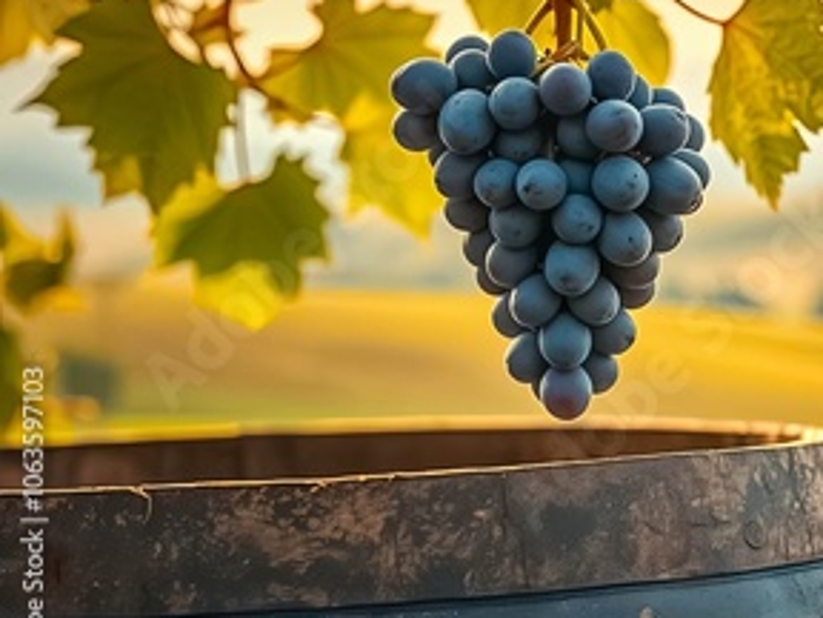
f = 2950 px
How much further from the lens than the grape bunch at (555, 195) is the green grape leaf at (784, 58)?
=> 0.168 m
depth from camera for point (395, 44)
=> 1.522 m
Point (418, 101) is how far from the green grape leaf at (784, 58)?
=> 0.197 m
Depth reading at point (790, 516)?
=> 1.234 m
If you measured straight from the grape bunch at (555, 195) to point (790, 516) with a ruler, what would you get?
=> 0.212 m
